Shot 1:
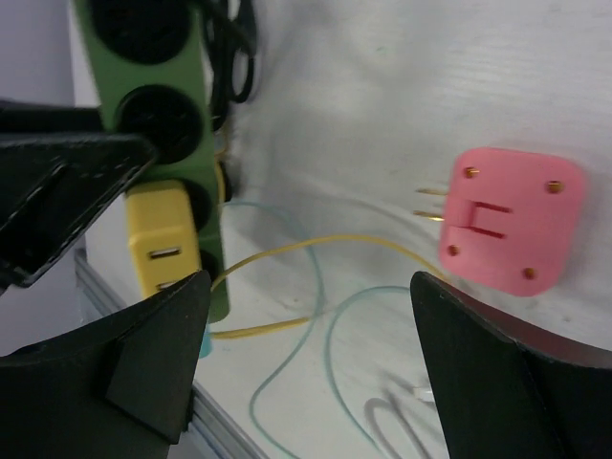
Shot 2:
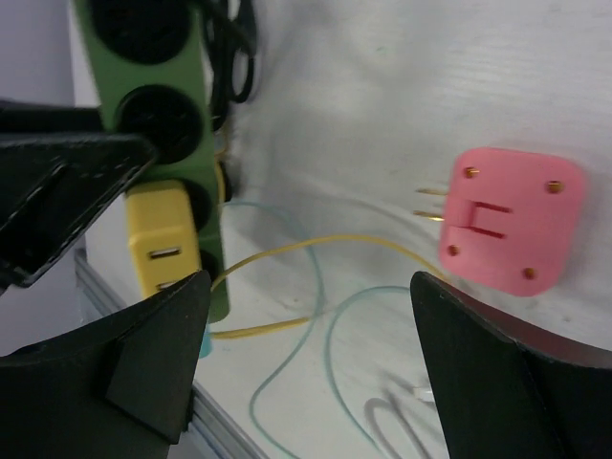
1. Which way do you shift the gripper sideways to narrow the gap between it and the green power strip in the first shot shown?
left
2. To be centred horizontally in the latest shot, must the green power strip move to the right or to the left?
right
